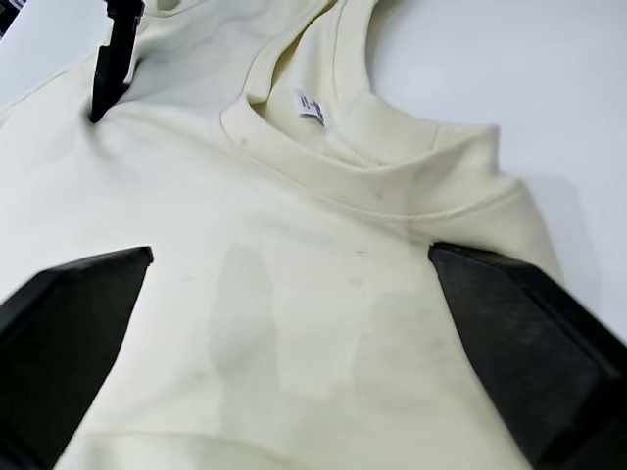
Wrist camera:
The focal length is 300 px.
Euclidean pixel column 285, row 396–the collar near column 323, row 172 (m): 0.082
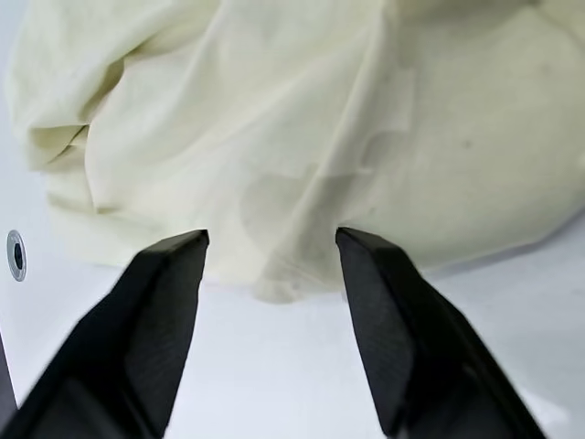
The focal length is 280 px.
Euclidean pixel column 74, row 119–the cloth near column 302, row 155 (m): 0.184
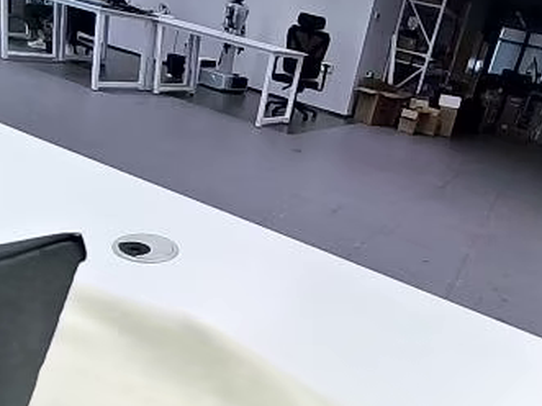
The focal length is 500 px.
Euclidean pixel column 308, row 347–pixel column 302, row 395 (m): 0.054
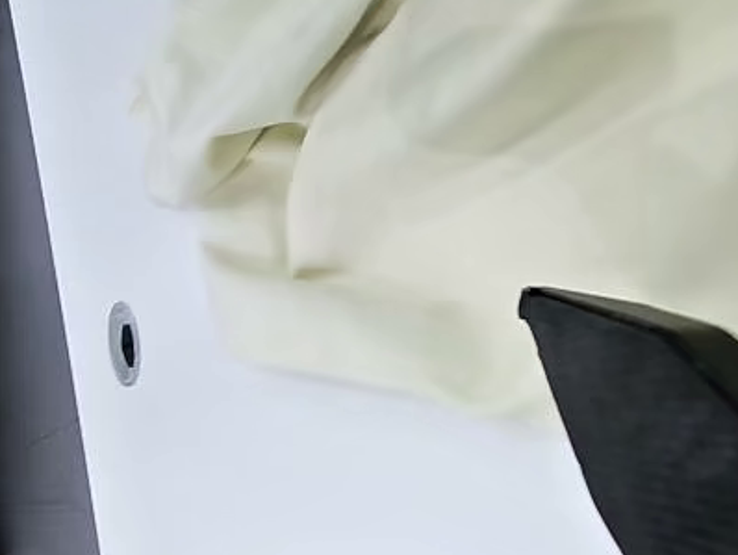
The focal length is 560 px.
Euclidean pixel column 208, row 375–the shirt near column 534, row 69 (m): 0.225
